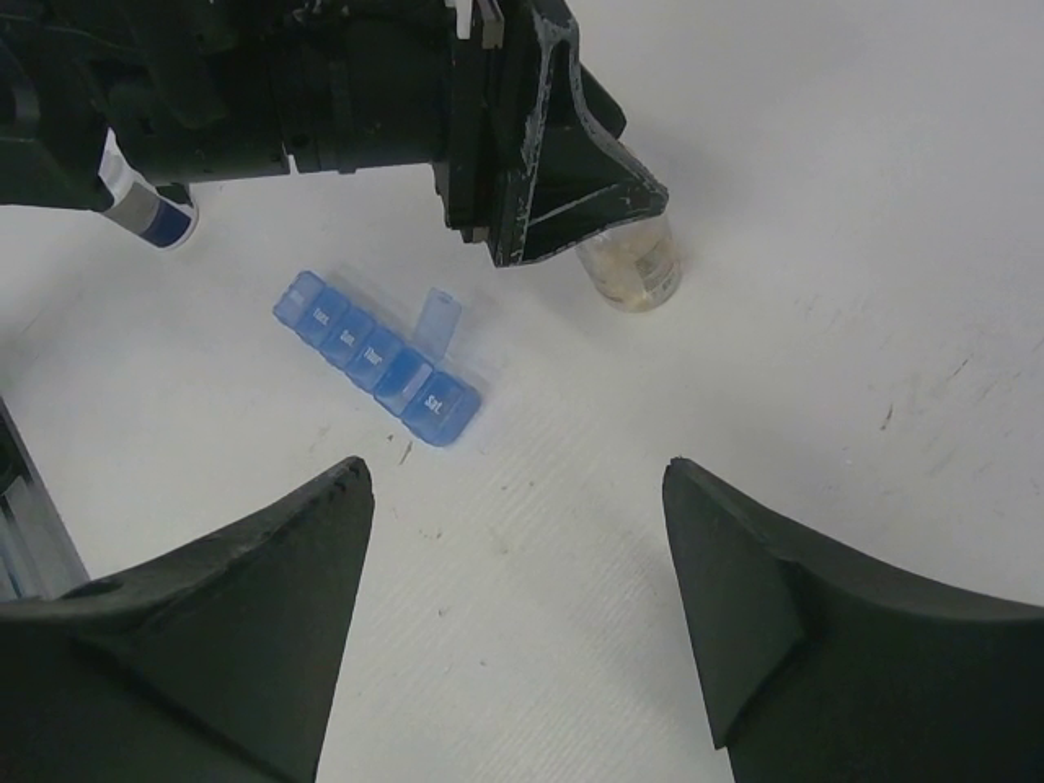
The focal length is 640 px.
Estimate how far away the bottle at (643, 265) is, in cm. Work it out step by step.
True size ≈ 4.7 cm
Opposite edges: (593, 280), (677, 255)
Apparent size = sqrt((677 - 593)^2 + (280 - 255)^2) = 88 px
Depth = focal length * true size / apparent size = 640 * 4.7 / 88 = 34.2 cm
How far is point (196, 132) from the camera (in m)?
0.201
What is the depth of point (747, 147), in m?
0.374
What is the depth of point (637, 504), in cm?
33.4
